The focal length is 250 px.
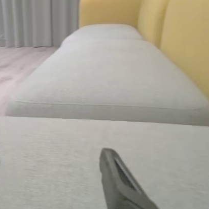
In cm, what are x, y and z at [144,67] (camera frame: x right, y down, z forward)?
(12.7, -11.9, 90.4)

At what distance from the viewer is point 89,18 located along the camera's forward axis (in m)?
2.901

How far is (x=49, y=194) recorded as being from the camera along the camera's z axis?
0.247 m

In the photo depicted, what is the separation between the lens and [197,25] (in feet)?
3.308

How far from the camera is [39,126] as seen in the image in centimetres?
40.8

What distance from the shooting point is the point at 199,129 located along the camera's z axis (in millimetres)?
457

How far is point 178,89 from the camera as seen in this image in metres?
0.739

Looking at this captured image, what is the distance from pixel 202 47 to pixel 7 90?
4.354 feet

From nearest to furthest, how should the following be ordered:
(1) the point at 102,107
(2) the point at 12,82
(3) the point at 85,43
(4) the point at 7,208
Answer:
(4) the point at 7,208 < (1) the point at 102,107 < (3) the point at 85,43 < (2) the point at 12,82

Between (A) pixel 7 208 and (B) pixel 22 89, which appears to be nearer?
(A) pixel 7 208

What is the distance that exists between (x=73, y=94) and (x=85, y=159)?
382 mm

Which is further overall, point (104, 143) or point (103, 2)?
point (103, 2)

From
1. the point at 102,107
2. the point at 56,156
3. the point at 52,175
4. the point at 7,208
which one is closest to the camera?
the point at 7,208

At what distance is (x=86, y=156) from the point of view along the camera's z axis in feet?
1.053

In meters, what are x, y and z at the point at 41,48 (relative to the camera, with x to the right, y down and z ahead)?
(-0.915, -0.826, 3.691)

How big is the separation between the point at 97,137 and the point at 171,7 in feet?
4.117

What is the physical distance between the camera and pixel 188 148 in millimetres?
374

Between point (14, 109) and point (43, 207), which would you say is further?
point (14, 109)

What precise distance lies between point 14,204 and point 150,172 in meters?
0.161

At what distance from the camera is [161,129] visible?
43.3 centimetres

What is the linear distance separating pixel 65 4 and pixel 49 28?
15.31 inches

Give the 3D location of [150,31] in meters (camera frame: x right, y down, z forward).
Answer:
(0.285, -0.464, 1.801)

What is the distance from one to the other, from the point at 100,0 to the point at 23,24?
1450mm
